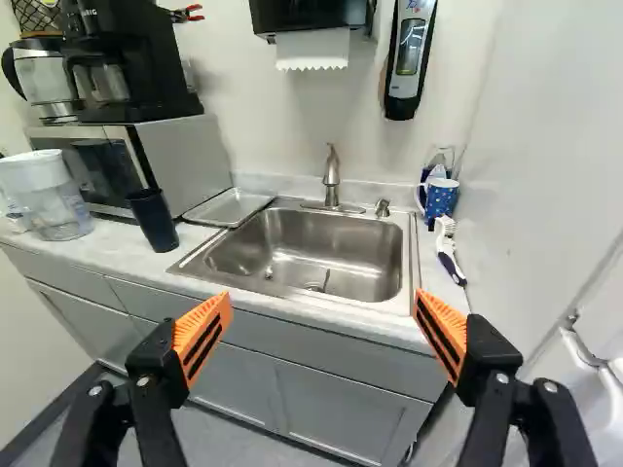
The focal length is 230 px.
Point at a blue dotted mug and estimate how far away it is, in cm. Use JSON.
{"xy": [442, 190], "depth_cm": 70.1}
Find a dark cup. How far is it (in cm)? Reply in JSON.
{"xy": [148, 203], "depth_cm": 58.2}
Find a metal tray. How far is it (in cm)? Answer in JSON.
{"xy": [228, 209], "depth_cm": 90.4}
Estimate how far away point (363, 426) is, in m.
0.680
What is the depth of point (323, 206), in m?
0.910
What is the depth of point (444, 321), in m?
0.137
